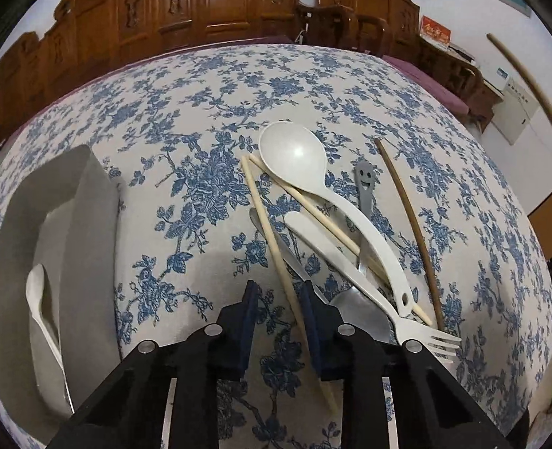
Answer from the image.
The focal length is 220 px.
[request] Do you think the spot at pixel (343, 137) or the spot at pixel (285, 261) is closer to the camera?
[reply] the spot at pixel (285, 261)
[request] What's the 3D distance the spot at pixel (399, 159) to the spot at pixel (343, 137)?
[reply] Just about 6.5cm.
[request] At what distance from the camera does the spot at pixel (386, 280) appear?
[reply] 13.5cm from the camera.
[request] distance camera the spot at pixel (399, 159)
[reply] It's roughly 20.6cm from the lens.
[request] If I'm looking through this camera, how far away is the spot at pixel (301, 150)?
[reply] The camera is 17.4cm from the spot at pixel (301, 150).
